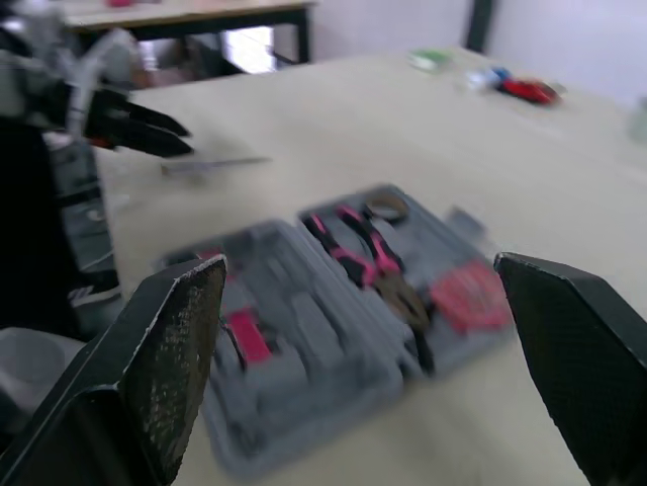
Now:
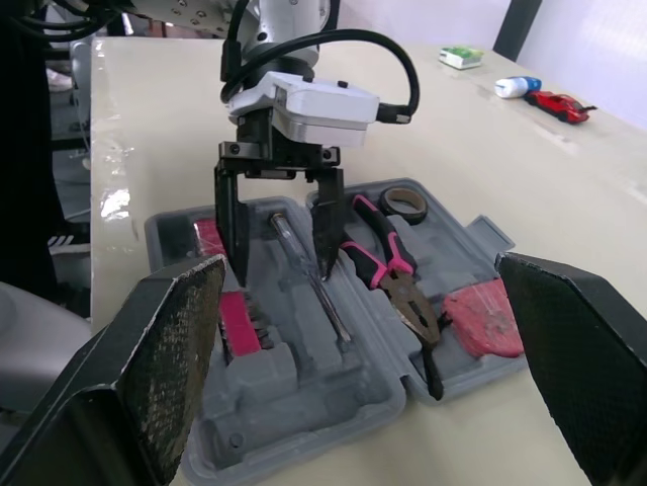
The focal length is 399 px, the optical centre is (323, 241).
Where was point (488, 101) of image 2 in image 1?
[463, 97]
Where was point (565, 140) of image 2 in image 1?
[540, 122]
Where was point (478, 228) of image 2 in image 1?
[456, 220]
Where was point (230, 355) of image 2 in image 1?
[245, 363]
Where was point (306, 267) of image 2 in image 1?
[303, 279]
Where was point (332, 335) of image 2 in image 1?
[332, 334]
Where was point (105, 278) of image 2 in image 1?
hidden
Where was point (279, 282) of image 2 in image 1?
[281, 295]
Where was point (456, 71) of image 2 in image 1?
[430, 73]
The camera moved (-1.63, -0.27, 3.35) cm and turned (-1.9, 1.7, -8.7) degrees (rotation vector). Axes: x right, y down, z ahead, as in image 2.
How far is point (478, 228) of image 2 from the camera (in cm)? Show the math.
Match in image 1: (456, 220)
Lens distortion: small
Without the rotation = (456, 220) rotated by (1.9, -1.7, 8.7) degrees = (446, 226)
Shift in x = 446 − 478 = -32 px
Pixels from centre = 446 − 323 = 123 px
Depth = (focal length × move right − pixels from centre × move ahead) / shift = (399 × (-1.63) − 123 × 3.35) / (-32) = (-650.37 − 412.05) / (-32) = -1062.42 / (-32) = 33.2 cm
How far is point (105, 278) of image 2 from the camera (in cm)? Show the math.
Match in image 1: hidden, so can't triangulate
Depth ≈ 28.1 cm
